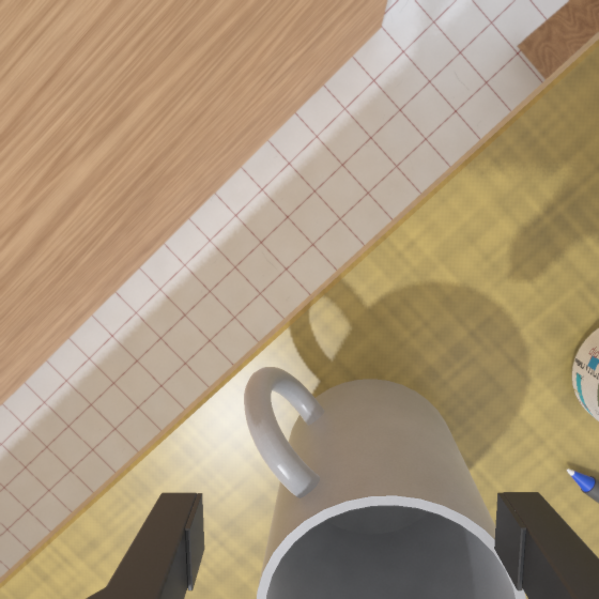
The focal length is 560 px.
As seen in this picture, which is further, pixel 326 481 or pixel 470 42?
pixel 470 42

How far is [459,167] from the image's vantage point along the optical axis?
25.2cm

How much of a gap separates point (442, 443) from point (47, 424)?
0.917 m

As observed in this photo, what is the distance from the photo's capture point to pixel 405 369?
0.269 metres

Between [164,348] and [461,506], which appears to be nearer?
[461,506]

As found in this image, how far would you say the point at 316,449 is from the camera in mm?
213

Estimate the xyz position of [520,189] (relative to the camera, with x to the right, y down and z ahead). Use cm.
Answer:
(9.9, -4.9, 25.1)

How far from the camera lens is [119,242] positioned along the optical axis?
0.661 metres

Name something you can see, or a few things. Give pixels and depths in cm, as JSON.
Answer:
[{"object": "mug", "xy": [362, 469], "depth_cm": 18.3}]

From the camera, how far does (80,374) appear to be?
3.128ft

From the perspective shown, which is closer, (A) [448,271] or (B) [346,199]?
(A) [448,271]

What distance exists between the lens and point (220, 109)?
539mm

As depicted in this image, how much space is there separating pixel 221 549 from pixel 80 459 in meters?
0.784

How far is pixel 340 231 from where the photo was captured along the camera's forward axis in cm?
88.1

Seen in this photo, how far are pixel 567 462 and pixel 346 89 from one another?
27.44 inches

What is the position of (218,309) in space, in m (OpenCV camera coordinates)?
(-0.132, 0.017, 0.917)

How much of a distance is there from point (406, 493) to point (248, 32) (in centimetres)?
37.8

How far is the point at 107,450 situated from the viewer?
975 millimetres
